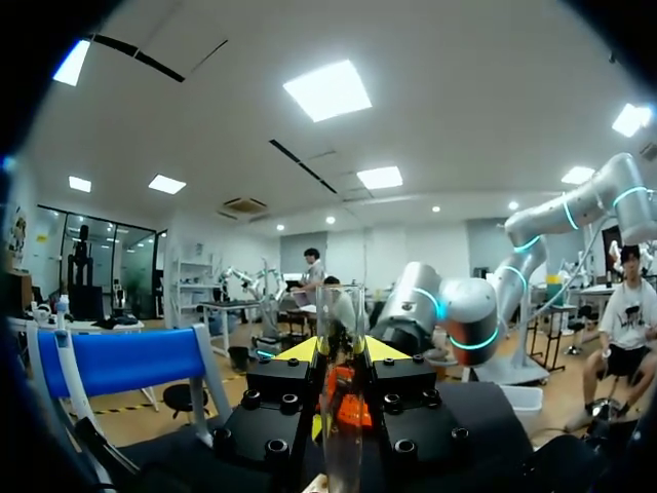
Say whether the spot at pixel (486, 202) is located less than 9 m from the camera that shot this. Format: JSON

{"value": true}

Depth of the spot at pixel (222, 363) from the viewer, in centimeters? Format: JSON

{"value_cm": 233.3}

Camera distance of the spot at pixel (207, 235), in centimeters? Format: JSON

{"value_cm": 442.1}

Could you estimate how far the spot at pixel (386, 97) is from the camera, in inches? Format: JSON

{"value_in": 60.3}

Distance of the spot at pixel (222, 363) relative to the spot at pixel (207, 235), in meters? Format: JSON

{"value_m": 3.207}

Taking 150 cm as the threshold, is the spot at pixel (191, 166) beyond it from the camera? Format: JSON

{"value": true}

